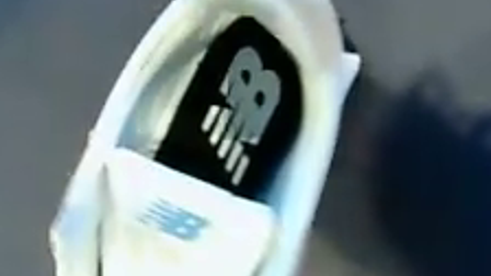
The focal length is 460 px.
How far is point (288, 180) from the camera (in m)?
0.17
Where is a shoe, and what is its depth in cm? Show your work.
Pixel: (200, 207)
Edge pixels: (78, 164), (299, 255)
Apparent size = √((299 - 78)² + (255 - 164)²) = 239 px
Physical size ≈ 9.2 cm
Depth = focal length × physical size / apparent size = 460 × 9.2 / 239 = 17.7 cm
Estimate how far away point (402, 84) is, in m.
0.24
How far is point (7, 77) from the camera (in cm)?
26.9
